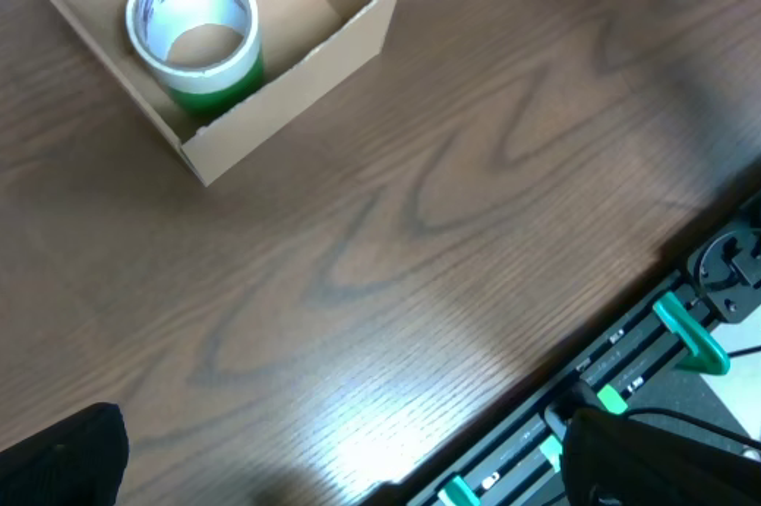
Q: Along the tool's pointing axis, how far past the tip is the box at [340, 34]?
A: Still 11.1 inches.
Q: Is the gap between the fingertips and the tape roll at [210, 88] smaller than 22 inches? Answer yes or no.
A: yes
Q: Does the ray from the fingers go within 1.3 inches of the box at [340, 34]? Answer yes or no.
A: no
